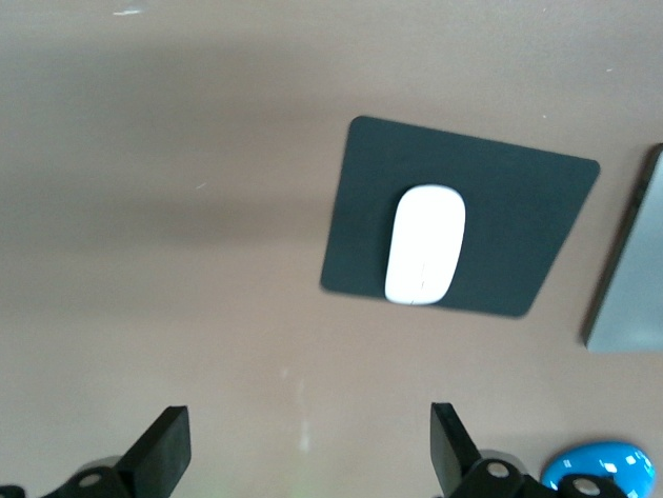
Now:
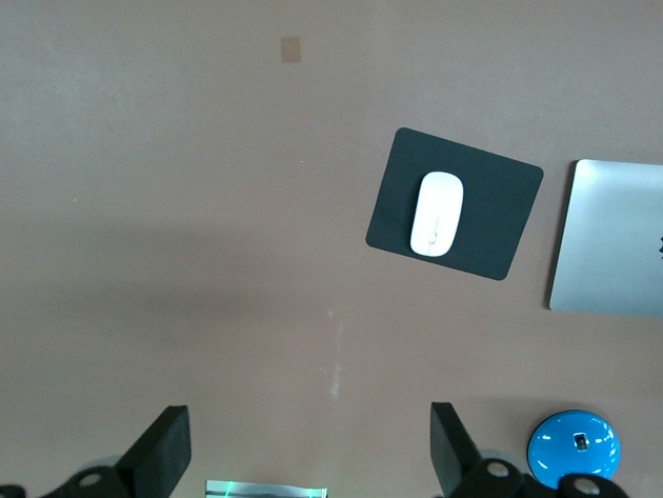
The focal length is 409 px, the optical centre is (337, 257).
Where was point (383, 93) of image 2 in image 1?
[320, 55]
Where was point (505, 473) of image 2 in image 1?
on the gripper
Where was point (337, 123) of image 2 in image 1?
[246, 118]
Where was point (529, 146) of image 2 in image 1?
[581, 126]
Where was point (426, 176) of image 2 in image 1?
[405, 194]
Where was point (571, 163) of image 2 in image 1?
[652, 148]
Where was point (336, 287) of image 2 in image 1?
[287, 343]
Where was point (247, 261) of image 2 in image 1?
[157, 322]
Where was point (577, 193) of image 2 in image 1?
[655, 193]
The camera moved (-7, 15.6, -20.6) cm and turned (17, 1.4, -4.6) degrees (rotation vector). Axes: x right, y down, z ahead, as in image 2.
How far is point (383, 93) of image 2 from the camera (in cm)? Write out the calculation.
Match in image 1: (320, 55)
Lens distortion: small
Corrected for the turn = (320, 55) rotated by (-17, -1.4, 4.6) degrees = (322, 189)
Disparity in y = 189 - 93 = 96 px
Pixels from centre = 189 - 257 = -68 px
Depth = (focal length × move down - pixels from centre × move ahead) / disparity = (409 × 15.6 - (-68) × (-20.6)) / 96 = (6380.4 - 1400.8) / 96 = 4979.6 / 96 = 51.9 cm
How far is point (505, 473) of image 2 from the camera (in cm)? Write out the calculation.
Match in image 1: it moves with the camera, so can't triangulate
Estimated depth ≈ 10.1 cm
